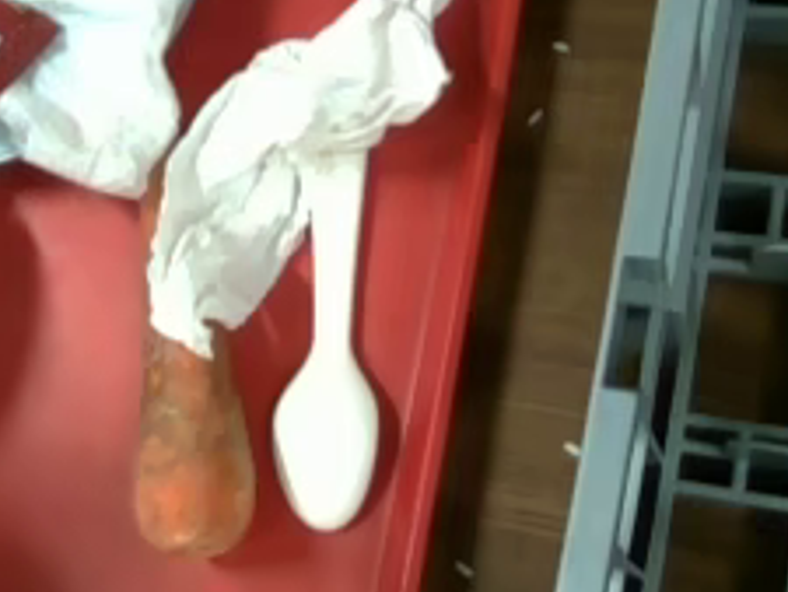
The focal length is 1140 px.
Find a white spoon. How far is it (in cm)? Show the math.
Position in the image: (327, 408)
Endpoints: (325, 166), (325, 530)
Span in pixels = 530 − 166 = 364 px
Actual span ≈ 11.6 cm
Depth = focal length × actual span / span in pixels = 1140 × 11.6 / 364 = 36.3 cm
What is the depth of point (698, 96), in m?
0.27
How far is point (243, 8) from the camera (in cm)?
40.8
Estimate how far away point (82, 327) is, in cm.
39.5
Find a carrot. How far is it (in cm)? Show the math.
Position in the image: (194, 453)
Endpoints: (191, 555), (201, 359)
Span in pixels = √((201 − 191)² + (555 − 359)²) = 196 px
Actual span ≈ 5.8 cm
Depth = focal length × actual span / span in pixels = 1140 × 5.8 / 196 = 33.7 cm
